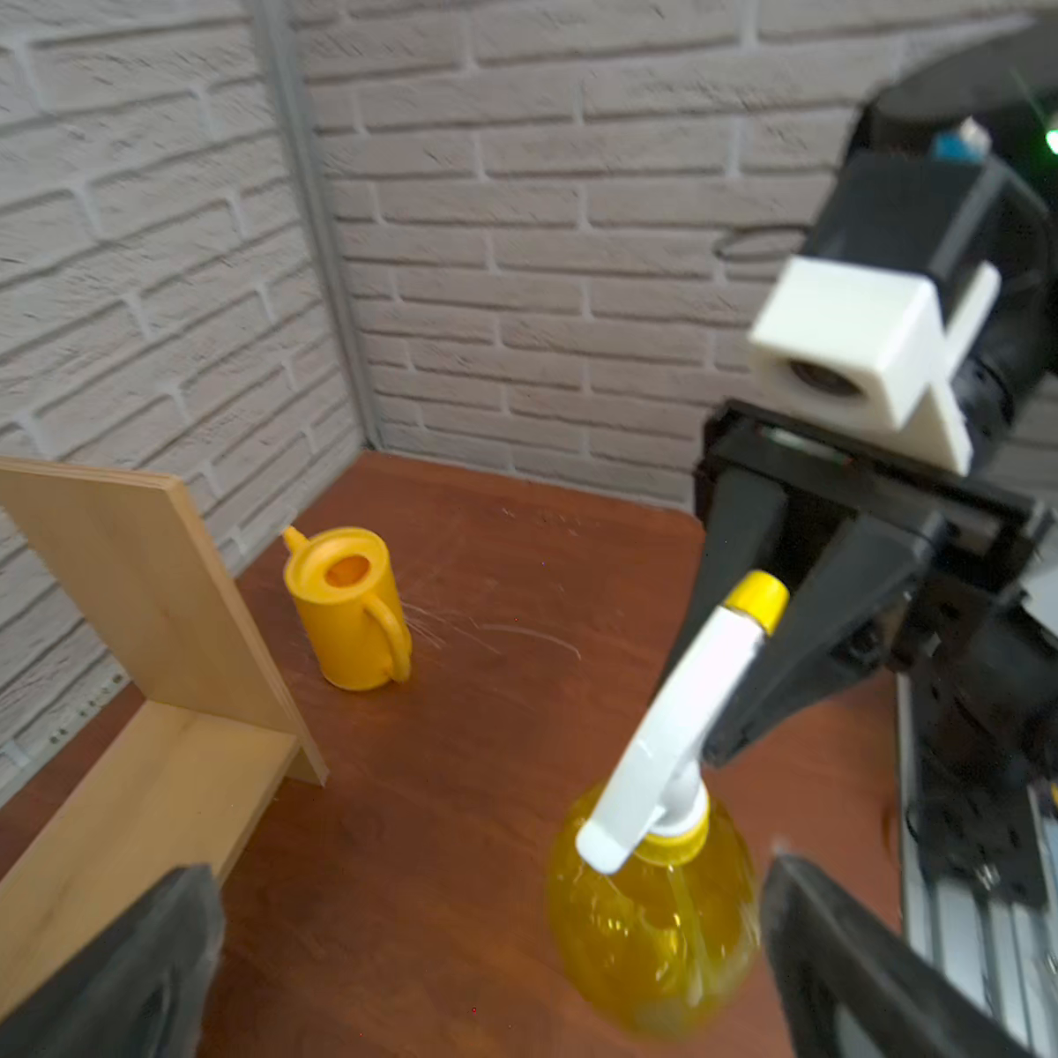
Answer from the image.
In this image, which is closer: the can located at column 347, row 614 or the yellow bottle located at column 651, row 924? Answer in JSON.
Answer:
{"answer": "yellow bottle"}
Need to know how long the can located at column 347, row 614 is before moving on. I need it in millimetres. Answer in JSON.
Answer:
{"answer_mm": 148}
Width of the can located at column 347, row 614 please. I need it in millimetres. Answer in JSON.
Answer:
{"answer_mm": 88}
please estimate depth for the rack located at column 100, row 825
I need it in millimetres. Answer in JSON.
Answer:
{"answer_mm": 424}
